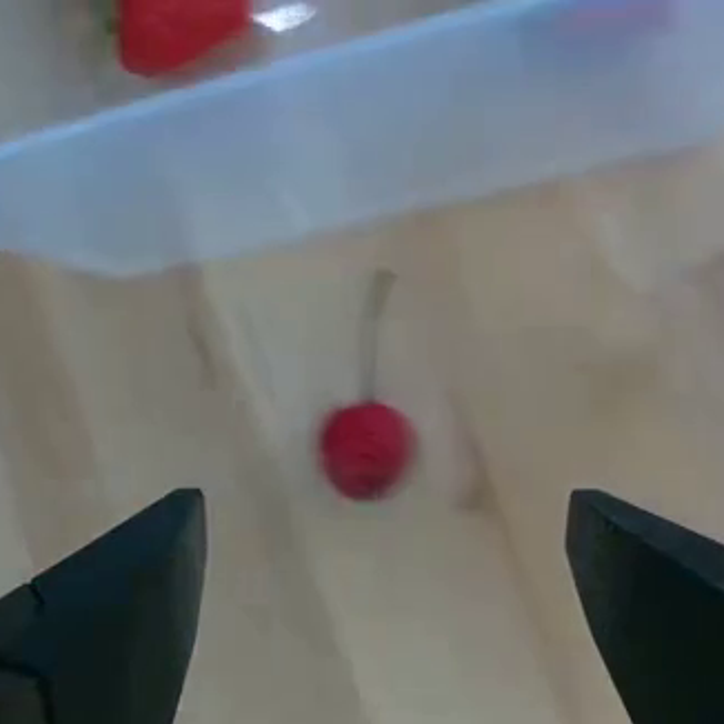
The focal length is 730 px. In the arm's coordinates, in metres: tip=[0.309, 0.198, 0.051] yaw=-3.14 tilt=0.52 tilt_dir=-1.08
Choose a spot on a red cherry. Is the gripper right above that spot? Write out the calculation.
Red cherry: pixel (369, 440)
Where the gripper would land: (455, 502)
Offset right in the picture ~ -0.019 m
Offset up in the picture ~ 0.014 m
Picture right, in the arm's axes = (cos(yaw), sin(yaw)) = (cos(-3.14), sin(-3.14)) = (-1.000, -0.002)
Picture up, in the arm's axes = (-sin(yaw), cos(yaw)) = (0.002, -1.000)
Move = offset right * picture right + offset up * picture up = -0.019 * (-1.000, -0.002) + 0.014 * (0.002, -1.000) = (0.019, -0.014) m
New position = tip + move = (0.309, 0.198) + (0.019, -0.014) = (0.328, 0.184) m
Distance to move = sqrt(0.019**2 + (-0.014)**2) = 0.024 m
Lined up (within 0.02 m)? 0.024 >= 0.02, so no
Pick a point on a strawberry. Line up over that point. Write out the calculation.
Strawberry: pixel (181, 36)
Where the gripper would land: (455, 502)
Offset right in the picture ~ -0.058 m
Offset up in the picture ~ 0.106 m
Picture right, in the arm's axes = (cos(yaw), sin(yaw)) = (cos(-3.14), sin(-3.14)) = (-1.000, -0.002)
Picture up, in the arm's axes = (-sin(yaw), cos(yaw)) = (0.002, -1.000)
Move = offset right * picture right + offset up * picture up = -0.058 * (-1.000, -0.002) + 0.106 * (0.002, -1.000) = (0.058, -0.106) m
New position = tip + move = (0.309, 0.198) + (0.058, -0.106) = (0.367, 0.092) m
Distance to move = sqrt(0.058**2 + (-0.106)**2) = 0.121 m
Lined up before moving (within 0.02 m)? 0.121 >= 0.02, so no
